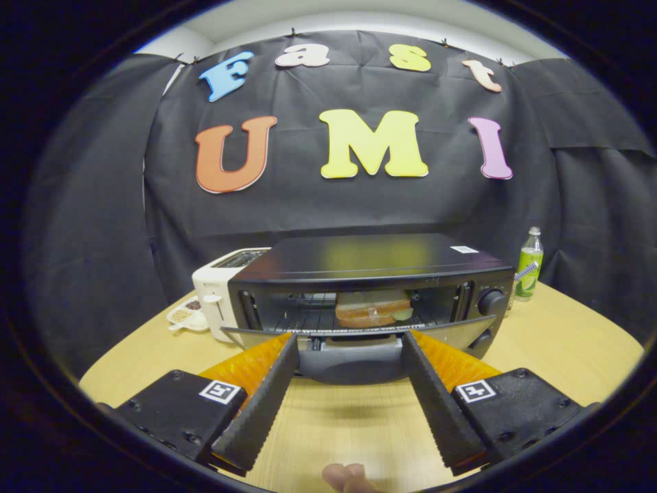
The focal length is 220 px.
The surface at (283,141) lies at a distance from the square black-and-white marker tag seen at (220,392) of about 76cm.
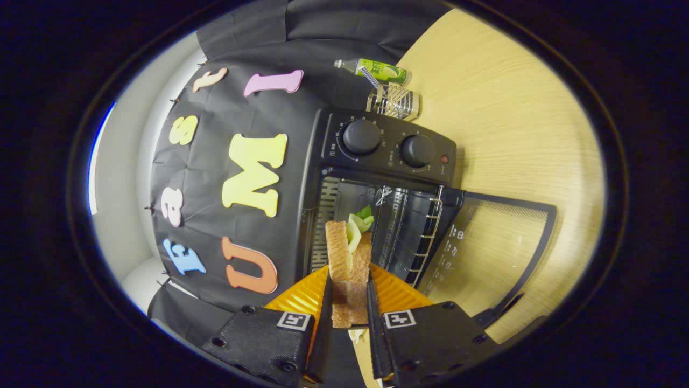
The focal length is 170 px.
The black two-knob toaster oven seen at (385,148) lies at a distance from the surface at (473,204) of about 13cm.
